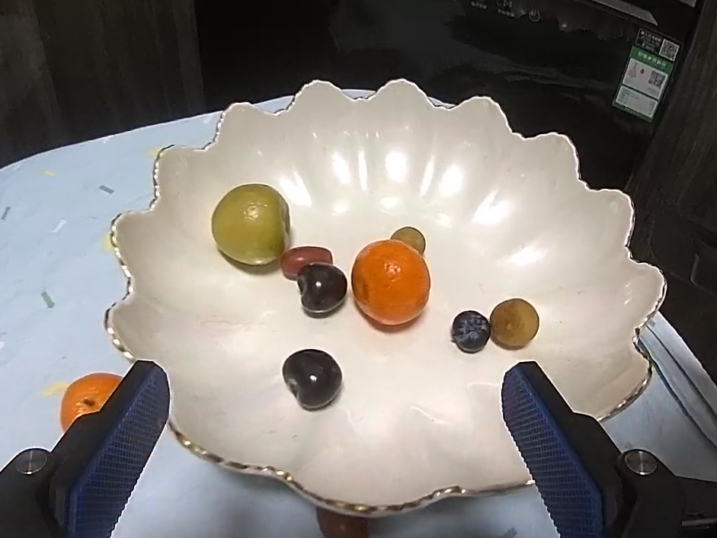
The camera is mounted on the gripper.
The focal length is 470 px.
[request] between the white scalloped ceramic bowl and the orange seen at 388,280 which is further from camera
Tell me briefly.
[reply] That's the white scalloped ceramic bowl.
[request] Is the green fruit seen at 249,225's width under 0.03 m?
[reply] no
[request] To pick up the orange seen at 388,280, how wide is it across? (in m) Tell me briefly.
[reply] 0.041 m wide.
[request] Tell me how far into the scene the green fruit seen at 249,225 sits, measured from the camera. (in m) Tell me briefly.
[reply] Roughly 0.258 m from the viewpoint.
